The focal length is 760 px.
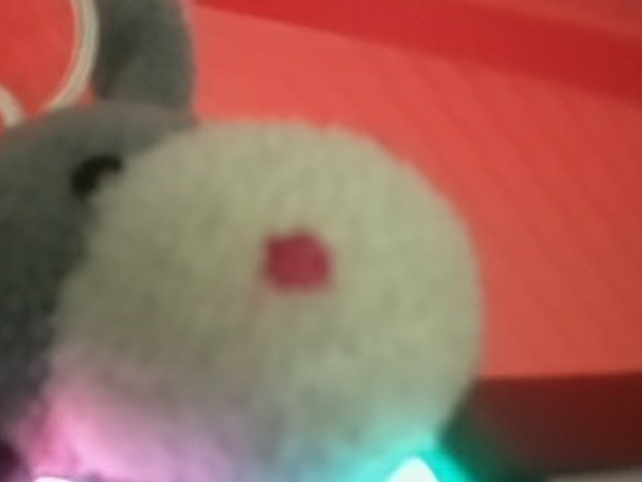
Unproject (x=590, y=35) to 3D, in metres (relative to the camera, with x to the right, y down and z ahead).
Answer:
(0.053, -0.041, 0.153)

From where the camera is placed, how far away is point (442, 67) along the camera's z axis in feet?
0.52

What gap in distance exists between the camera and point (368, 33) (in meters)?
0.15

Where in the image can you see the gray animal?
(147, 282)

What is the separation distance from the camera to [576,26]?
15.1cm

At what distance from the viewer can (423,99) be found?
15.6 centimetres

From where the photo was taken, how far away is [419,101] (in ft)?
0.51

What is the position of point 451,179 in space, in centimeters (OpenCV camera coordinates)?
(2.7, -1.3, 15.7)

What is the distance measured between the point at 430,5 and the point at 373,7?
0.01 metres

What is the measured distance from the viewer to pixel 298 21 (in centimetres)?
14.6

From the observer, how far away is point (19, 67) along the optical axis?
5.10 inches

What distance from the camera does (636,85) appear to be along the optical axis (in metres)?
0.17
